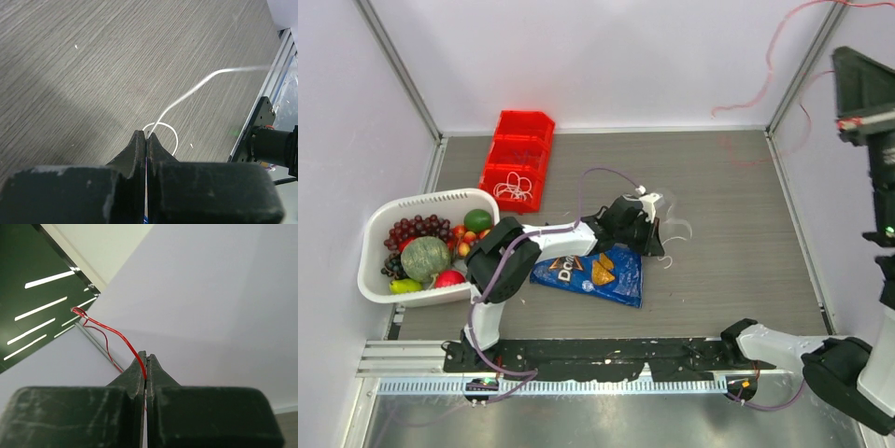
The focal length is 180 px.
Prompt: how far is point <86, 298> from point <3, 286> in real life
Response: around 1216 mm

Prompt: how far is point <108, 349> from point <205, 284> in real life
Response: around 696 mm

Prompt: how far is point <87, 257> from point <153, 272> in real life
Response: around 508 mm

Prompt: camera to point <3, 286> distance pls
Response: around 2744 mm

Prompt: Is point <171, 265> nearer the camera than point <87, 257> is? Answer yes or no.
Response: yes

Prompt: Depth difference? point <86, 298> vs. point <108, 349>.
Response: around 2247 mm

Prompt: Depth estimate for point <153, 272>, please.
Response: around 736 mm

